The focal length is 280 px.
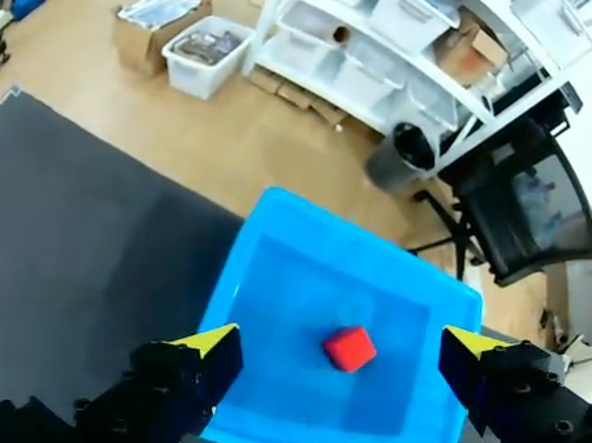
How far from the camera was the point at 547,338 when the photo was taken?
142.8cm

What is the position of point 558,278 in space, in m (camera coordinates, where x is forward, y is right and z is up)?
(1.781, 2.558, -0.565)

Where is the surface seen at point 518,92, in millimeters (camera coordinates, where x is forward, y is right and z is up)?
(972, 1113, 692)

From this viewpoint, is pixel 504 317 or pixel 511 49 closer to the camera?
pixel 511 49

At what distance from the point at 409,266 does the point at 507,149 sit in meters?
1.021

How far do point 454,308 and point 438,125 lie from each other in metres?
1.143

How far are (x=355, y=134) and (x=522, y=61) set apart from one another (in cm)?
104.4

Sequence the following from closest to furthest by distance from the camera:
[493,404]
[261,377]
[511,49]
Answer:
1. [493,404]
2. [261,377]
3. [511,49]

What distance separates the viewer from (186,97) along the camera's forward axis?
3.681 ft

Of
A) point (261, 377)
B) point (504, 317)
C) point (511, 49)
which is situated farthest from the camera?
point (504, 317)

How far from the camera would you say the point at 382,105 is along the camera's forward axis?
121.1cm

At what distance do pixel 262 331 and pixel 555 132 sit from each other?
5.672 ft

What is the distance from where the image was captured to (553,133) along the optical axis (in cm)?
98.4

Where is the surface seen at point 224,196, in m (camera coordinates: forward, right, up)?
(1.038, -0.276, 0.095)

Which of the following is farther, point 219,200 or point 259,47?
point 259,47

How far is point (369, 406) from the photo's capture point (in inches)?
8.46

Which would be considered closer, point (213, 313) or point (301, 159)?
point (213, 313)

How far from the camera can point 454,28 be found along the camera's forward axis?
2.616ft

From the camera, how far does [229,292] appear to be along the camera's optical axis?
0.510 feet

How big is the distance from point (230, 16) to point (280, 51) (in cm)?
80.5

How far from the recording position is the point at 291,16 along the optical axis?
1001 millimetres

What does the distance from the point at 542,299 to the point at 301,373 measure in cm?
246.5

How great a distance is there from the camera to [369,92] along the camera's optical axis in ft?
3.680
